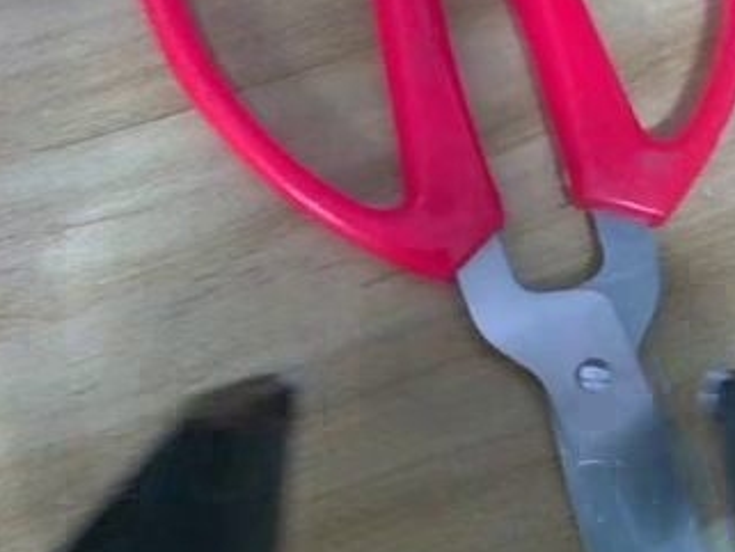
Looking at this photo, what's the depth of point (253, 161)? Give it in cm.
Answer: roughly 12.1cm
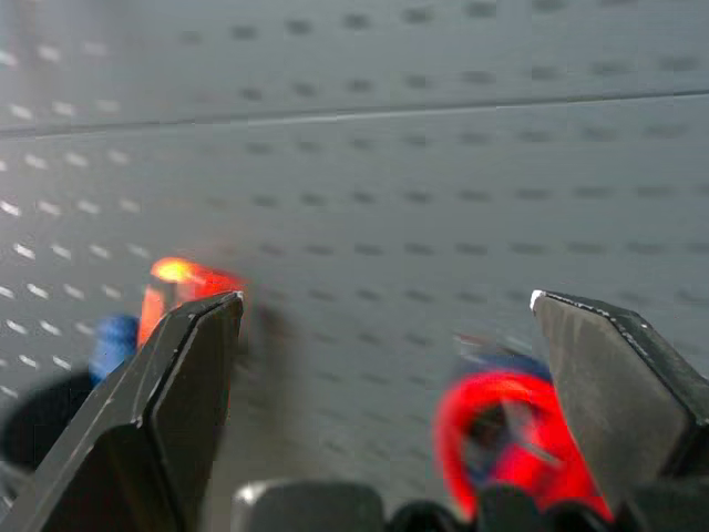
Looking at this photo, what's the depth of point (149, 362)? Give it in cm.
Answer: roughly 7.0cm
